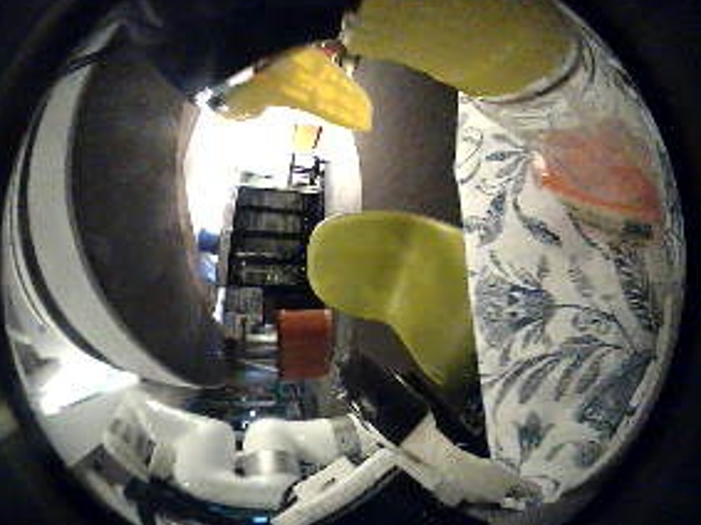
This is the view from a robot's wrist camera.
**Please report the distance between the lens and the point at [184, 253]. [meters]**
2.07 m.

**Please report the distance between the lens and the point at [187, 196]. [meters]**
1.93 m.

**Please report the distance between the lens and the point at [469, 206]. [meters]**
0.19 m.

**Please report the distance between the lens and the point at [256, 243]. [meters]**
2.85 m.

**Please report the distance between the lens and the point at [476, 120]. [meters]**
0.16 m.

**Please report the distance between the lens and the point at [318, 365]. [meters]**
2.48 m.

